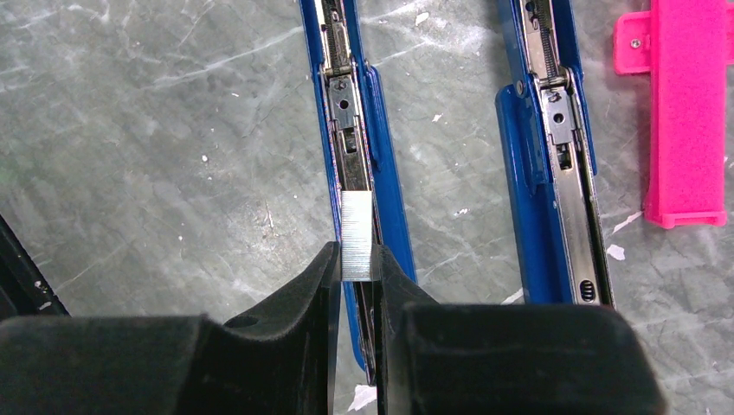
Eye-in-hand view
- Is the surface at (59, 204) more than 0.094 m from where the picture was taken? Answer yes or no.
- Yes
